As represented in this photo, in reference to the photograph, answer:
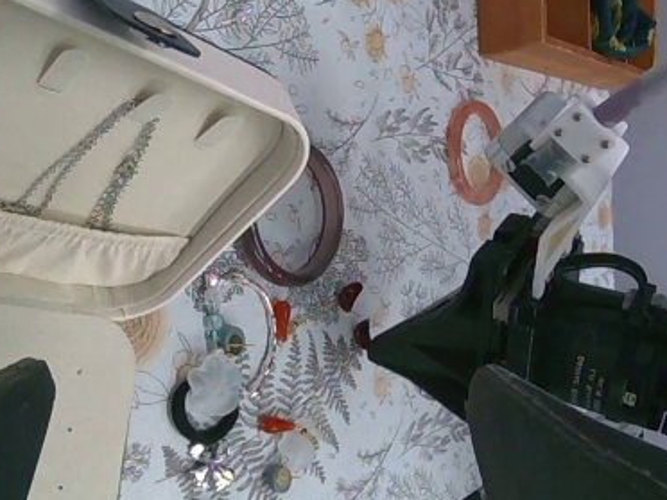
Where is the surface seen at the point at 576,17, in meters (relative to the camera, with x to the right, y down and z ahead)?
(0.188, -0.181, 0.569)

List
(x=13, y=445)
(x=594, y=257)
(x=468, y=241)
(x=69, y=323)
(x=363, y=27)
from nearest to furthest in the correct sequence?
(x=13, y=445)
(x=69, y=323)
(x=594, y=257)
(x=363, y=27)
(x=468, y=241)

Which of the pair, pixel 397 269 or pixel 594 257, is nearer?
pixel 594 257

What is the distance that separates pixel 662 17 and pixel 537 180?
0.574 m

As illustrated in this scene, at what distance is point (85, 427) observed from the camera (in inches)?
9.42

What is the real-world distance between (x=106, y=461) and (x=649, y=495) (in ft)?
0.685

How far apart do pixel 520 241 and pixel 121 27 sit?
0.220 m

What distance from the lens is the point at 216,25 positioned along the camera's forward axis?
33.6 centimetres

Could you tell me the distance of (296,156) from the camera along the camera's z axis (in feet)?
0.707

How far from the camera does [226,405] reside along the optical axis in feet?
1.076

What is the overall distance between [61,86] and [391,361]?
26.9 centimetres

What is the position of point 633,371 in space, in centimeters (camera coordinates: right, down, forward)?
(12.6, 5.2, 30.3)

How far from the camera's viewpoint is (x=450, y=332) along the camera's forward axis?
0.358 meters

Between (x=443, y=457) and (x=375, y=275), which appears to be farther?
(x=443, y=457)

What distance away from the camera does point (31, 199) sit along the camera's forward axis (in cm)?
20.4

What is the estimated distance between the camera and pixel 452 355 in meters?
0.369

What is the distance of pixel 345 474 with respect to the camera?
0.409 metres

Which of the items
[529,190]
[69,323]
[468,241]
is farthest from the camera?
[468,241]

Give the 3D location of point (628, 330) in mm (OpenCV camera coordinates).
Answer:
(125, 35, 306)

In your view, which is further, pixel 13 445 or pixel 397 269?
pixel 397 269

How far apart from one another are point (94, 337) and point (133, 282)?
0.082ft

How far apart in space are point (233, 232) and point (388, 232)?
218mm

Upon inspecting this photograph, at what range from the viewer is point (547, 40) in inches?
20.20
